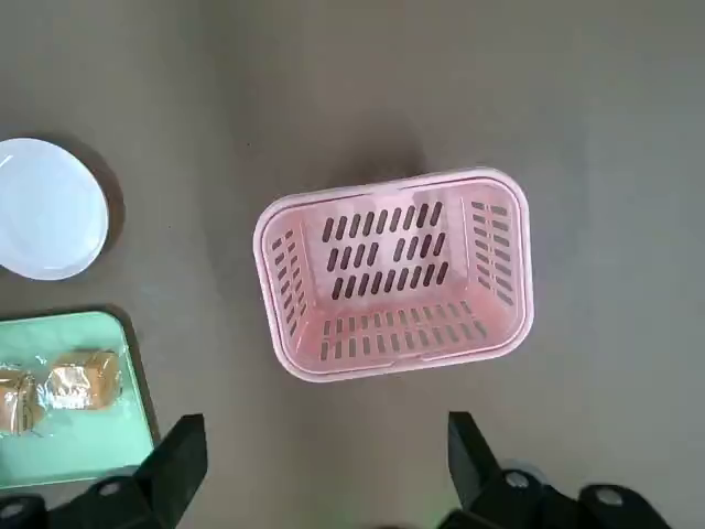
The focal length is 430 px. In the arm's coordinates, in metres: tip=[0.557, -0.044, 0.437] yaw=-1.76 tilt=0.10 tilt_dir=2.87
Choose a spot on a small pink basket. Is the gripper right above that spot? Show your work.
Small pink basket: at (396, 276)
Going straight down, the gripper lands at: (350, 238)
Gap right in the image ≈ 0.062 m
Gap up in the image ≈ -0.053 m
Image right, in the arm's axes = (cos(yaw), sin(yaw)) = (cos(-1.76), sin(-1.76)) = (-0.188, -0.982)
Image up, in the arm's axes = (-sin(yaw), cos(yaw)) = (0.982, -0.188)
Move = gap right × image right + gap up × image up = 0.062 × (-0.188, -0.982) + (-0.053) × (0.982, -0.188) = (-0.064, -0.051) m
Target = tip + move = (0.557, -0.044) + (-0.064, -0.051) = (0.493, -0.095) m
Length of the move = √((-0.064)² + (-0.051)²) = 0.082 m
Lined up (within 0.02 m)? 0.082 ≥ 0.02, so no
